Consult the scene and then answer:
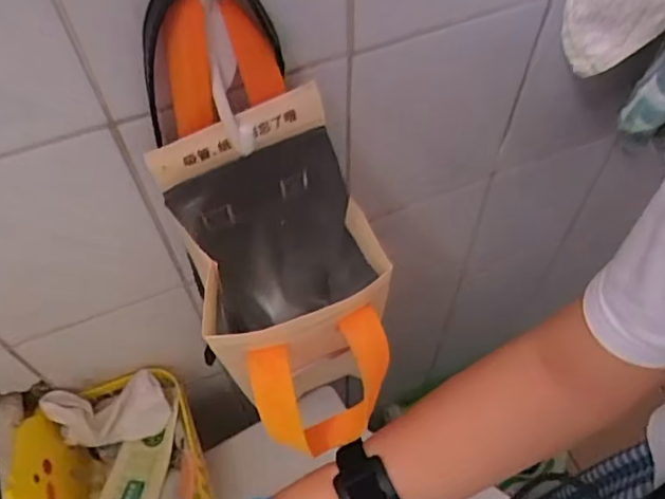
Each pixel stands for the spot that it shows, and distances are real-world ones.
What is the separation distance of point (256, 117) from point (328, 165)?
0.085m

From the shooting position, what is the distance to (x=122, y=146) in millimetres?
379

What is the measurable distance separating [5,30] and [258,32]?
0.400 feet

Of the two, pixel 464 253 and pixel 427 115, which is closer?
pixel 427 115

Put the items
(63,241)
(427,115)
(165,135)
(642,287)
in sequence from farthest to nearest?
(427,115) → (63,241) → (165,135) → (642,287)

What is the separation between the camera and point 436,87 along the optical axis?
1.496 ft

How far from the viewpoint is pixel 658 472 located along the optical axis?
0.528 metres

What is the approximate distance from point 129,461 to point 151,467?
0.023 m

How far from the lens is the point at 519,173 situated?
0.607 meters

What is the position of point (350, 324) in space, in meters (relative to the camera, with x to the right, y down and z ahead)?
(0.011, 0.046, 0.381)

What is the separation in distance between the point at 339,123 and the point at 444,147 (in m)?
0.128

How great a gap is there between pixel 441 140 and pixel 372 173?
0.064 m

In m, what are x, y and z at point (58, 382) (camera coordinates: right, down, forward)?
(-0.256, 0.124, 0.572)

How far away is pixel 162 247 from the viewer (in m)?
0.481

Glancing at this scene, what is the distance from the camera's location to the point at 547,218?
2.310 ft

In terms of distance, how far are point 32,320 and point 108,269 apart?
0.249ft

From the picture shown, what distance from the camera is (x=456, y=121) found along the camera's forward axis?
19.69 inches

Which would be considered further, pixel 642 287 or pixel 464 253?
pixel 464 253

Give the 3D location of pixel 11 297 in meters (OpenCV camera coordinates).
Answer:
(-0.237, 0.036, 0.451)

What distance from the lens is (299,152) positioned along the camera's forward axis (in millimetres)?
396

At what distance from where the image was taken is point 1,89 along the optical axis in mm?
318

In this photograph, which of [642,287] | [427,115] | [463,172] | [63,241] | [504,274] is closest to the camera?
[642,287]

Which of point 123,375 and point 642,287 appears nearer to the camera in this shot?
point 642,287
